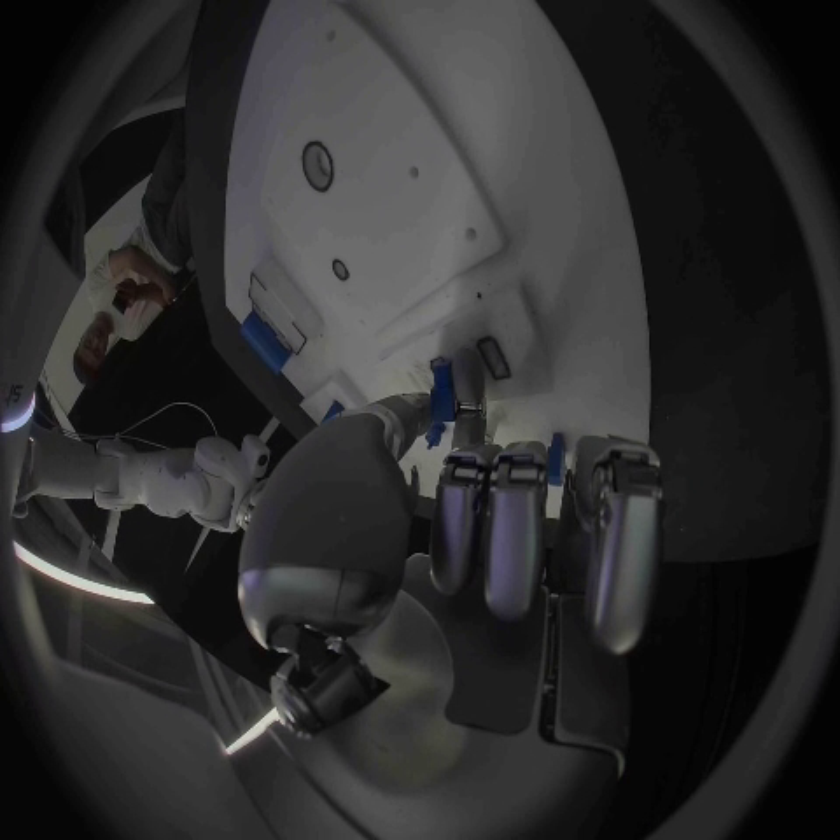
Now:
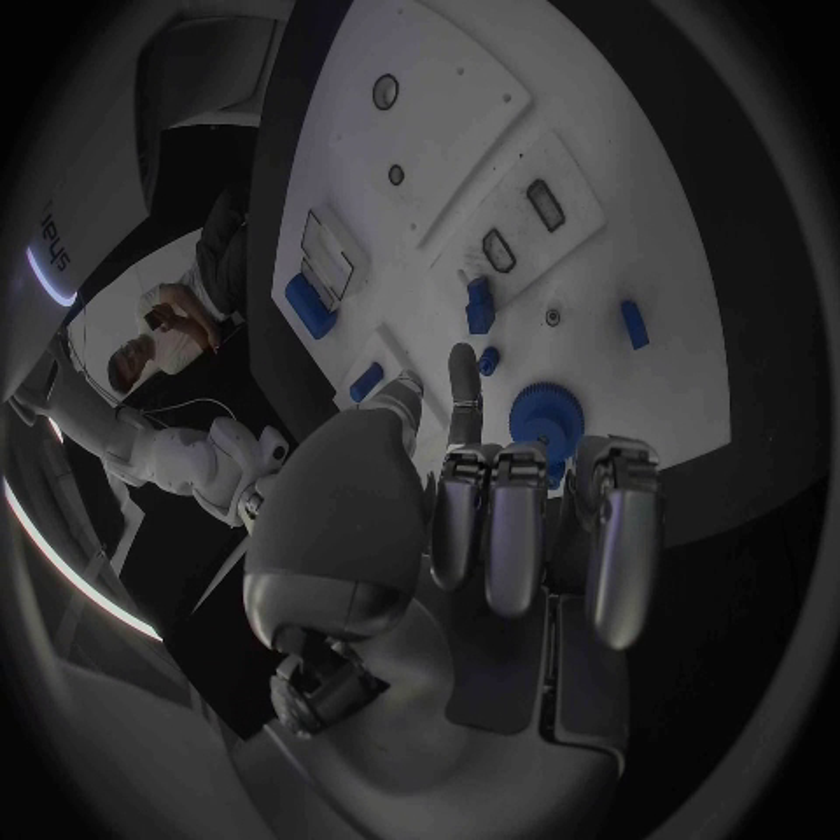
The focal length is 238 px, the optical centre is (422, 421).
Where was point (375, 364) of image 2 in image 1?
[339, 405]
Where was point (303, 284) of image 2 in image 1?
[258, 322]
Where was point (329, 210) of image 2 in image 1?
[274, 266]
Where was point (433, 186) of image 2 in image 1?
[380, 297]
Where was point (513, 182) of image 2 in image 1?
[466, 324]
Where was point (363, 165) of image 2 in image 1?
[303, 242]
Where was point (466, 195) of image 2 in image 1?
[416, 308]
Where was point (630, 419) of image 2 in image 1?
[550, 489]
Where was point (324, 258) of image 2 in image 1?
[276, 316]
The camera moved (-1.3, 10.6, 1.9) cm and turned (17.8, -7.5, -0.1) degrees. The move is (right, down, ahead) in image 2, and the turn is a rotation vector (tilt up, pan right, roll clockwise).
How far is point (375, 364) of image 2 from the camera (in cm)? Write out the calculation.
Match in image 1: (339, 405)
Lens distortion: too large to triangulate
Estimated depth ≈ 22.7 cm
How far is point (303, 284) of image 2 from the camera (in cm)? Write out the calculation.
Match in image 1: (258, 322)
Lens distortion: too large to triangulate
Estimated depth ≈ 21.9 cm
